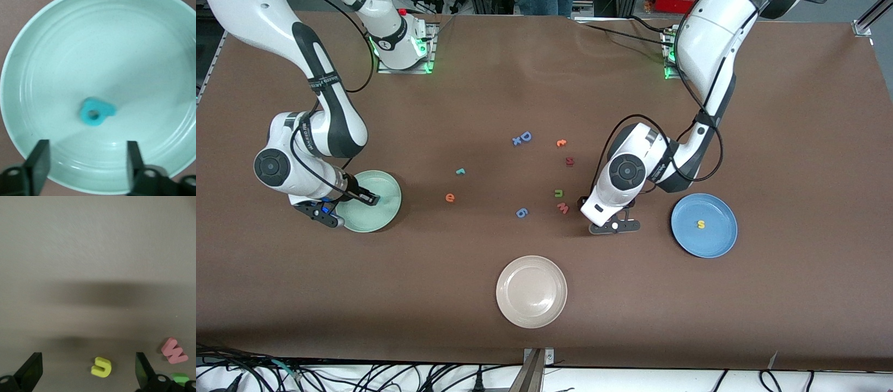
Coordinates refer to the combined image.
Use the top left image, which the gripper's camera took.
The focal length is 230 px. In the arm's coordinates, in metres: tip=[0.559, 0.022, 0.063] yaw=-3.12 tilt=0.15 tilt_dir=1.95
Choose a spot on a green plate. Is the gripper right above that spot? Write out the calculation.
Green plate: pixel (186, 44)
Where the gripper would land: (89, 116)
Error right in the picture: about 0.088 m
Error up in the picture: about 0.067 m
Picture right, in the arm's axes = (cos(yaw), sin(yaw)) = (cos(-3.12), sin(-3.12)) = (-1.000, -0.022)
Picture up, in the arm's axes = (-sin(yaw), cos(yaw)) = (0.022, -1.000)
Move = error right * picture right + error up * picture up = 0.088 * (-1.000, -0.022) + 0.067 * (0.022, -1.000) = (-0.087, -0.069) m
New position = tip + move = (0.559, 0.022) + (-0.087, -0.069) = (0.472, -0.047) m
Length of the move = sqrt((-0.087)^2 + (-0.069)^2) = 0.111 m
Lined up (within 0.02 m)? 0.111 >= 0.02, so no
